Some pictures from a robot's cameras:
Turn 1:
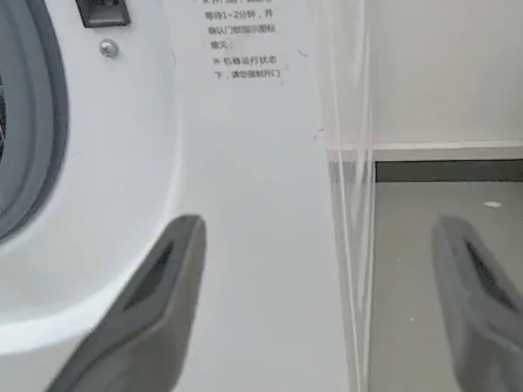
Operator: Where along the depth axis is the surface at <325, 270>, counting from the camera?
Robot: 321 mm
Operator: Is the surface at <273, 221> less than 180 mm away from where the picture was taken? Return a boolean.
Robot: False
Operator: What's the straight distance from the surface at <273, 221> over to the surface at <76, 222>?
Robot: 134 mm
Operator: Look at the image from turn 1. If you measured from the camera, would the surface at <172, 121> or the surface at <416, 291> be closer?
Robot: The surface at <172, 121>
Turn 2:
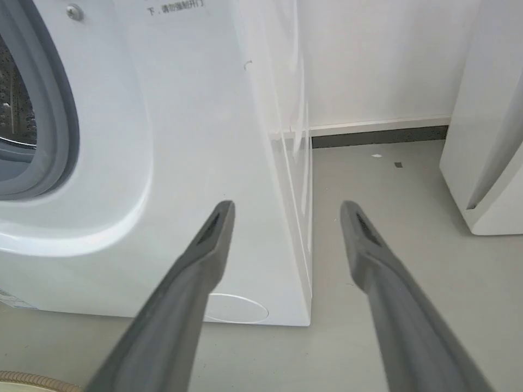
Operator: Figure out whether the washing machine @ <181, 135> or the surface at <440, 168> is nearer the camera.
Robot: The washing machine @ <181, 135>
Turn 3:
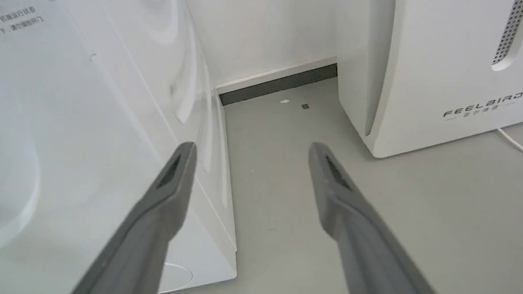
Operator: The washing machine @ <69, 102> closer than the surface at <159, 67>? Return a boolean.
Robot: True
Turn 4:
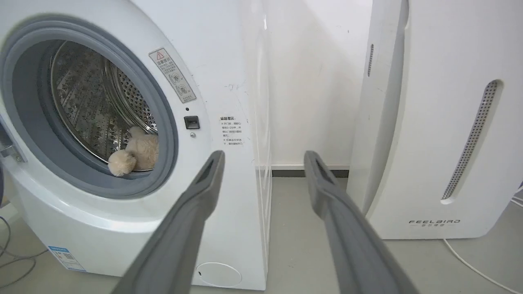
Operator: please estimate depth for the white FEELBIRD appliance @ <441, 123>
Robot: 421 mm
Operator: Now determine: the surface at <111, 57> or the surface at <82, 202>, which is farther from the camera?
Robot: The surface at <82, 202>
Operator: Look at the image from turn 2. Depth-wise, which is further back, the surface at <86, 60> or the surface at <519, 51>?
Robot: The surface at <519, 51>
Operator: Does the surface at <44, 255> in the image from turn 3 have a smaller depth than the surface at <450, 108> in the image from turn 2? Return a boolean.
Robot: True
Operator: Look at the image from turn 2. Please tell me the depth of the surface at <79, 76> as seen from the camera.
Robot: 188 mm
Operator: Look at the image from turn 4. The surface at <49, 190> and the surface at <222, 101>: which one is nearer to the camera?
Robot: The surface at <222, 101>
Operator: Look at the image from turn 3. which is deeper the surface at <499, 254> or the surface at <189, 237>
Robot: The surface at <499, 254>
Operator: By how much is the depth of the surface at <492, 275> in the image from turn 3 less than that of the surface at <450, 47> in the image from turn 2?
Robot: 115 mm
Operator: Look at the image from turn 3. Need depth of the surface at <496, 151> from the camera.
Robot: 546 mm
